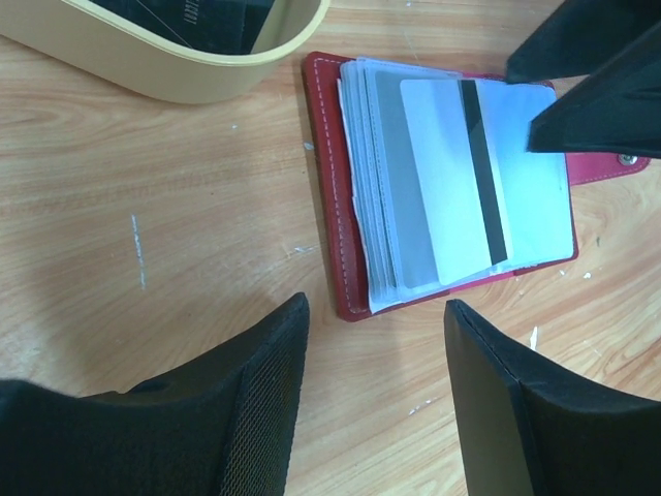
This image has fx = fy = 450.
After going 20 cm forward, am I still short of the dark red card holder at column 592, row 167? No.
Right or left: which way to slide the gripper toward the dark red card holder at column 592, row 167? Right.
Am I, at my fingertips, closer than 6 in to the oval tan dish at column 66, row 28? Yes.
